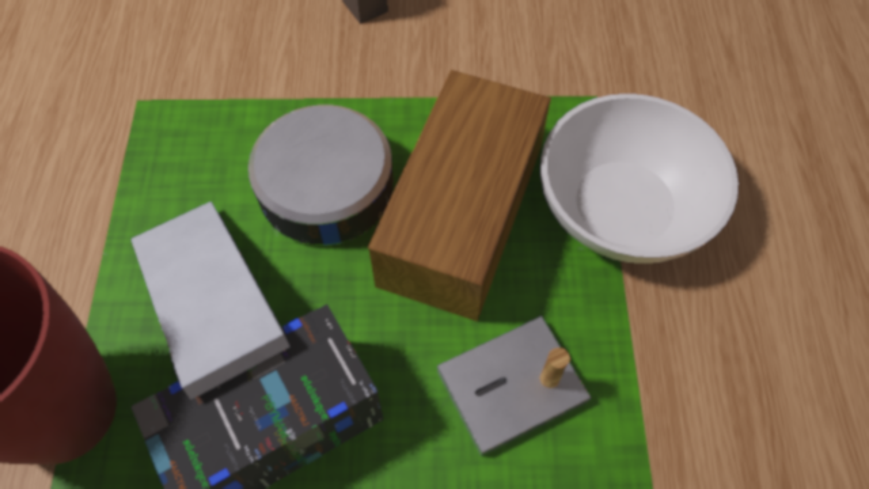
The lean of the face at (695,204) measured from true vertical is 45 deg.
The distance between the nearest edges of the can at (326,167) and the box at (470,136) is 0.5 inches.
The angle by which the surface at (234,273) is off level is 25 deg.
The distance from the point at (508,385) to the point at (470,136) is 5.6 inches.
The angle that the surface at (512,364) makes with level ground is 0 deg.
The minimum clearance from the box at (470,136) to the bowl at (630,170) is 0.2 inches.
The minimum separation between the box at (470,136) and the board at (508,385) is 0.6 inches.
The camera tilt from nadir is 28 deg.
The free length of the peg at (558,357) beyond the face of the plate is 1.3 inches.
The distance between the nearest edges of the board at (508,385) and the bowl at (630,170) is 1.9 inches.
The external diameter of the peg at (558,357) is 0.4 inches.
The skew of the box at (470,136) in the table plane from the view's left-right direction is 70 deg.
